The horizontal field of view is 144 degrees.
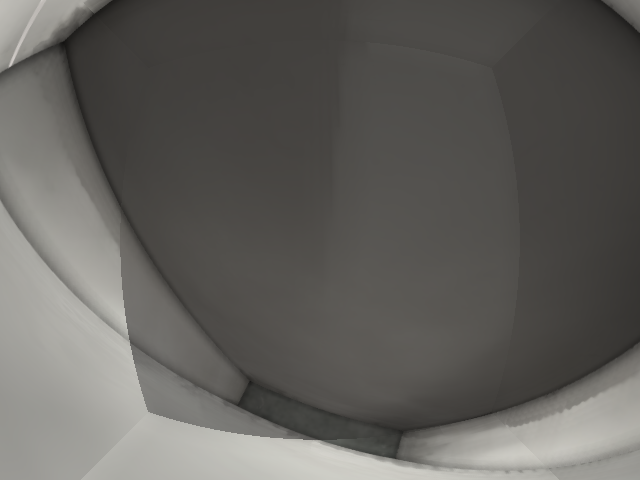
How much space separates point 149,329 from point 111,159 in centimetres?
47.6

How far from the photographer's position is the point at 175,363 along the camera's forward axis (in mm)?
700

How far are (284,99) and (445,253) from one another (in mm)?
195

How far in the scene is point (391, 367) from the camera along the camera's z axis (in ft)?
1.512

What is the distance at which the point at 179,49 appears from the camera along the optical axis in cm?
15.9

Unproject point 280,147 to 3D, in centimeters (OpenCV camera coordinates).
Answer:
(-3.4, -7.9, 20.6)

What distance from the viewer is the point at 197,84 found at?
0.598 feet

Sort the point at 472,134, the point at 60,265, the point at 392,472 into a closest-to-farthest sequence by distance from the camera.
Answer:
the point at 472,134 → the point at 392,472 → the point at 60,265

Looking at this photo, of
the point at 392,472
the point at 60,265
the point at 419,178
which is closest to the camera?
the point at 419,178

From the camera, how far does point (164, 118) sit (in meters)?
0.221

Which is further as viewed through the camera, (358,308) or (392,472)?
(358,308)

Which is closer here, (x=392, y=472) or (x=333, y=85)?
(x=333, y=85)

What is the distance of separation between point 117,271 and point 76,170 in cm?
24.4

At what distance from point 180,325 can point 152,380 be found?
650mm

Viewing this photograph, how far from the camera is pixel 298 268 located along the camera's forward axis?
0.321 m

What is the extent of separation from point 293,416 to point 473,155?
65.97 inches

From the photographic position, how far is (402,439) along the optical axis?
1.183 meters

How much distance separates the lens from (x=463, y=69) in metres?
0.115

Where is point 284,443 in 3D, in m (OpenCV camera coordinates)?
(-0.040, 0.229, 0.220)

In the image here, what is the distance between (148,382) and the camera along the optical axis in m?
0.132

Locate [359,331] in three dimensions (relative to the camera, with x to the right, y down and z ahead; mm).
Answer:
(63, 147, 387)

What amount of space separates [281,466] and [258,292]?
1.102 feet
